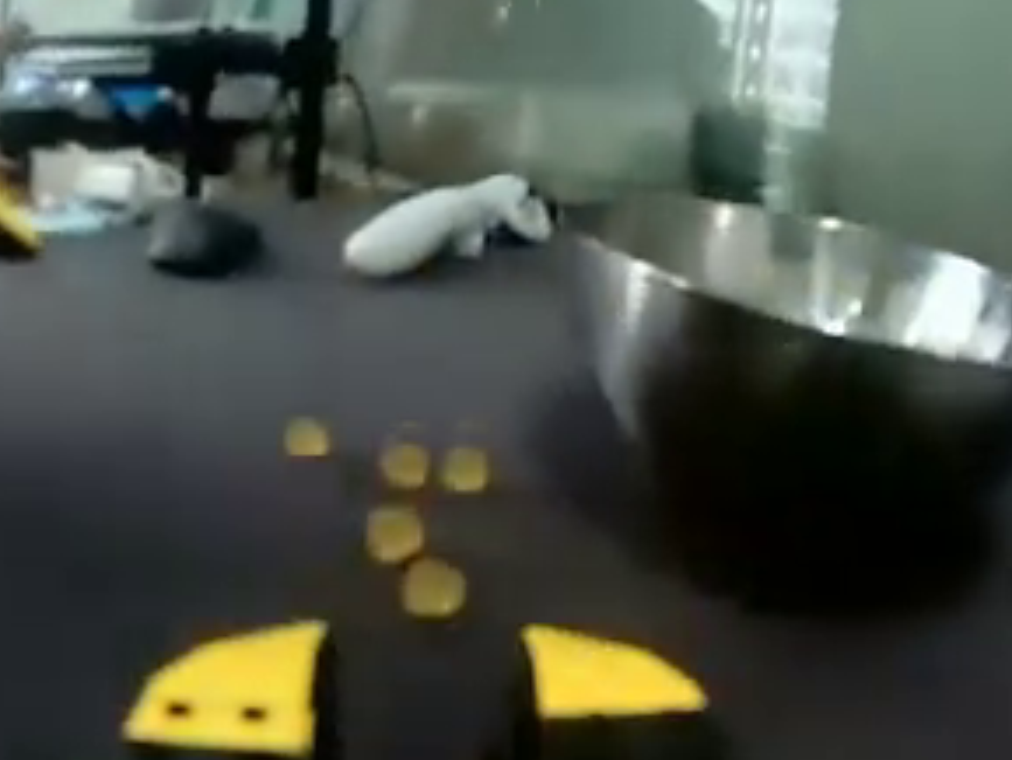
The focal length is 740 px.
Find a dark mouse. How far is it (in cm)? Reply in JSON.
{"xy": [204, 243], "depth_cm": 44.2}
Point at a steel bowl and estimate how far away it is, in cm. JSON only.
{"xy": [859, 372], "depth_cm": 14.6}
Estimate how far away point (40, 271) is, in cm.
40.8
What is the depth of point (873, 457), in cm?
15.3
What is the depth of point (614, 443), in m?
0.278
